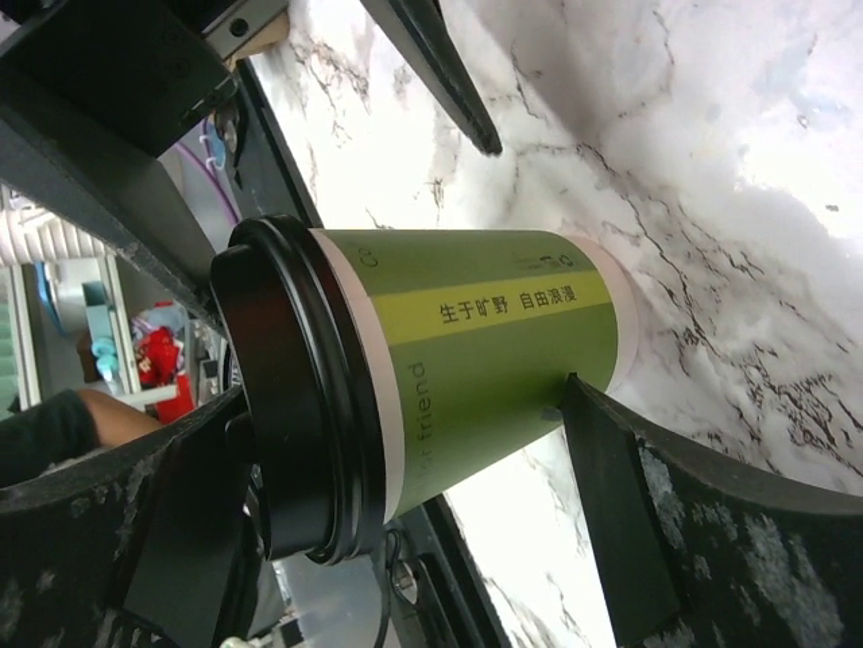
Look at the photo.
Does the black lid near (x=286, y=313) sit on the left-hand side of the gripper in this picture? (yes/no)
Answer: Yes
